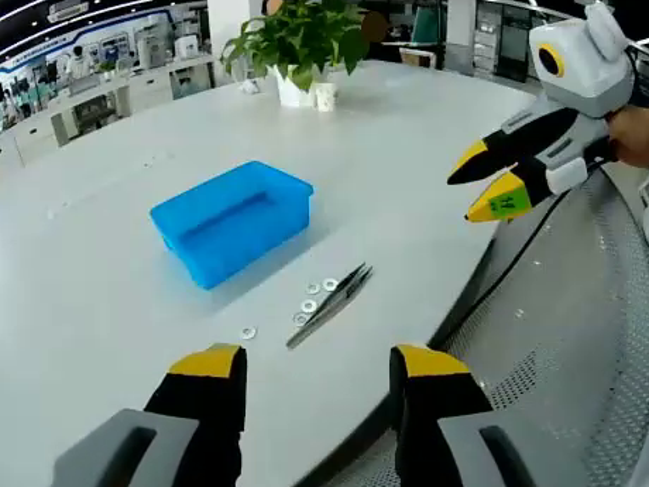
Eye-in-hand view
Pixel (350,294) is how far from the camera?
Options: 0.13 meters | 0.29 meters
0.29 meters
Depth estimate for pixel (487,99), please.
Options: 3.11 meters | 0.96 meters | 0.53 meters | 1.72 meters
0.96 meters
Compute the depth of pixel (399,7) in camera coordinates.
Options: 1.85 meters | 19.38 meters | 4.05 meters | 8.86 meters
4.05 meters
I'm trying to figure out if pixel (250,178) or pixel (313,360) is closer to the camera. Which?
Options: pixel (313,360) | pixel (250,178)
pixel (313,360)
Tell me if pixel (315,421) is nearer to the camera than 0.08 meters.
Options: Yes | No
No
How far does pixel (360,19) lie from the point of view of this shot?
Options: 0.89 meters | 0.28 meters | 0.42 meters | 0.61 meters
0.61 meters
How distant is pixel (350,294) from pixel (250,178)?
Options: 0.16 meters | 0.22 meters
0.22 meters
